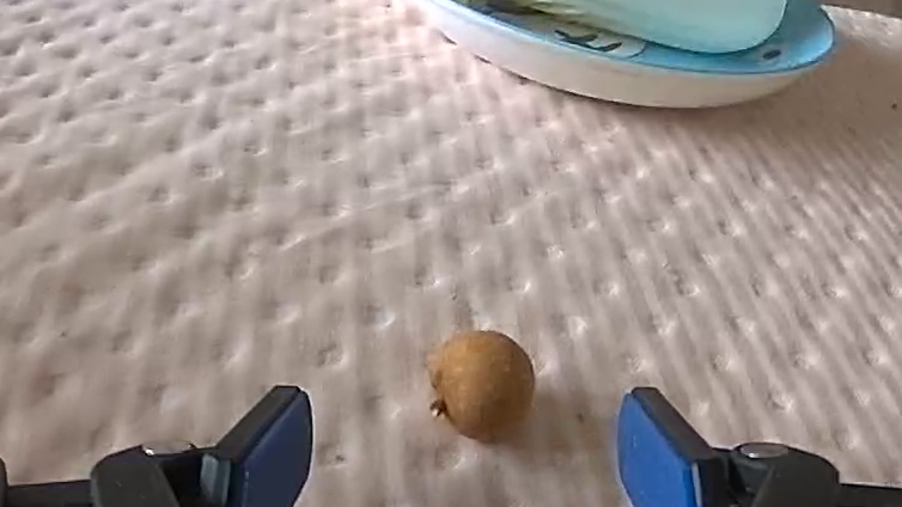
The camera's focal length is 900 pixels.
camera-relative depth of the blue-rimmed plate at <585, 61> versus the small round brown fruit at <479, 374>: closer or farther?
Farther
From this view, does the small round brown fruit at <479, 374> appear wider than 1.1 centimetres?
Yes
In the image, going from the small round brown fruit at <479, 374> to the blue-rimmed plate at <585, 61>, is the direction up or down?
Up
